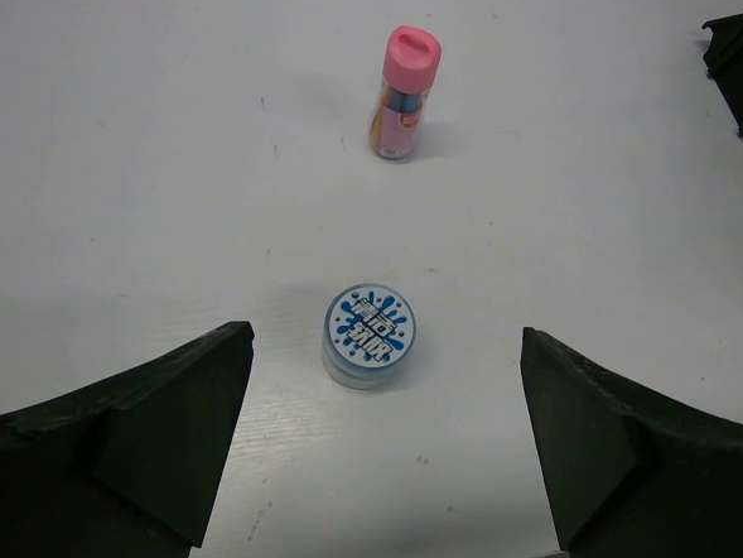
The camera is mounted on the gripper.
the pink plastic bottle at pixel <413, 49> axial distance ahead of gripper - 11in
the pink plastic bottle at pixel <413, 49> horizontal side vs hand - Right
